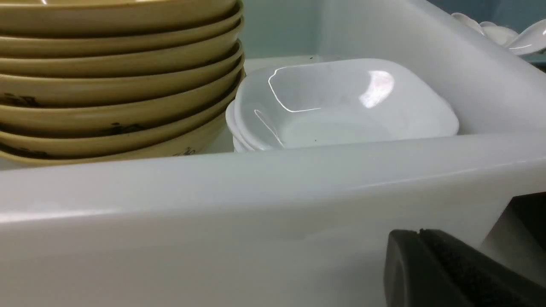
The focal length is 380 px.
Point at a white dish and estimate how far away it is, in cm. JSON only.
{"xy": [349, 101], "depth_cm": 25.8}
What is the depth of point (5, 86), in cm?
21.6
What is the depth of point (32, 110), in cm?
22.4
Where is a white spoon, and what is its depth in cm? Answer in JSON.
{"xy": [527, 44], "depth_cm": 45.4}
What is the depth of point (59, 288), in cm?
14.5
